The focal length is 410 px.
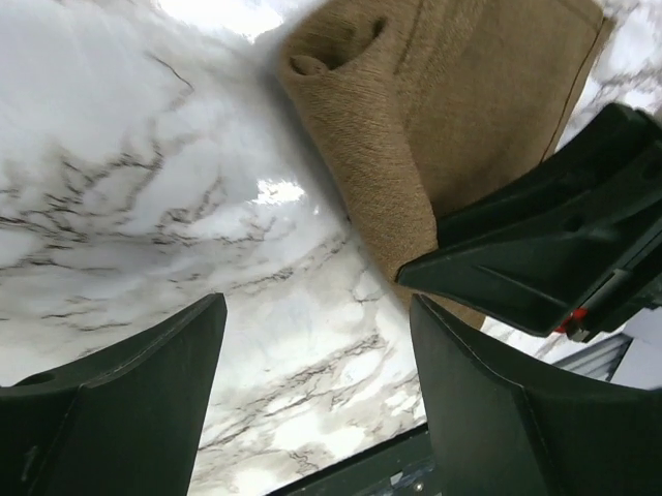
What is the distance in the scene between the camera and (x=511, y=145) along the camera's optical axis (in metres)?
0.25

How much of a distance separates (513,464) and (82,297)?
0.15 m

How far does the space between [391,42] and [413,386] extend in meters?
0.26

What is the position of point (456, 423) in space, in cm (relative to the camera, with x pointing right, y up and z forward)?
(2.9, -4.1, 9.6)

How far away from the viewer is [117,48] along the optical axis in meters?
0.12

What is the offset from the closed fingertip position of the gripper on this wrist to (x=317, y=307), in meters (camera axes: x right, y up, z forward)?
(-0.003, -0.011, 0.074)

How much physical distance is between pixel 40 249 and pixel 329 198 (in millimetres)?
117

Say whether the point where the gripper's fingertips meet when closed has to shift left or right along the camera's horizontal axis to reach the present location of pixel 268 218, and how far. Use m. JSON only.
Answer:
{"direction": "left", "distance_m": 0.023}

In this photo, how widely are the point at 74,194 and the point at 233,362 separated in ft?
0.36

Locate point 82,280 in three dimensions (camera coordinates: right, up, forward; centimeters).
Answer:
(-9.2, -1.0, 14.7)

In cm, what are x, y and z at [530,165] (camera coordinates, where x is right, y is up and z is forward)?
(13.6, 6.0, 27.9)

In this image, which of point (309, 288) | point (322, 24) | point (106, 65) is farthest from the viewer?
point (309, 288)

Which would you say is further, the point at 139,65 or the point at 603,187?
the point at 603,187

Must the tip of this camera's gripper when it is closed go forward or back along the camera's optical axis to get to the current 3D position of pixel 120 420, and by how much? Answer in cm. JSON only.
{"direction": "back", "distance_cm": 7.1}

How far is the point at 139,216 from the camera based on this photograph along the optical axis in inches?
5.86

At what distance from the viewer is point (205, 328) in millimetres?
128

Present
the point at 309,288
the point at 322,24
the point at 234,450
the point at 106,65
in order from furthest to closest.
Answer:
the point at 234,450 > the point at 309,288 > the point at 322,24 > the point at 106,65

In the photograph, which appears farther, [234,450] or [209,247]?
[234,450]

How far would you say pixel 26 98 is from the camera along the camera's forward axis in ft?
0.38

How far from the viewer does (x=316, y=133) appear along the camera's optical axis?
0.15m

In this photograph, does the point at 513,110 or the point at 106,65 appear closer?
the point at 106,65

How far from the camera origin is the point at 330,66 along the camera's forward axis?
151 millimetres

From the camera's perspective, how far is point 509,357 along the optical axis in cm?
8.8

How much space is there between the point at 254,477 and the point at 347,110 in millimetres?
234

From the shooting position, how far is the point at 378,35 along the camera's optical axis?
5.68 inches

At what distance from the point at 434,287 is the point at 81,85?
17.2 cm

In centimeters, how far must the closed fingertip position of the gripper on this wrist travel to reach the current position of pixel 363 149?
6.1
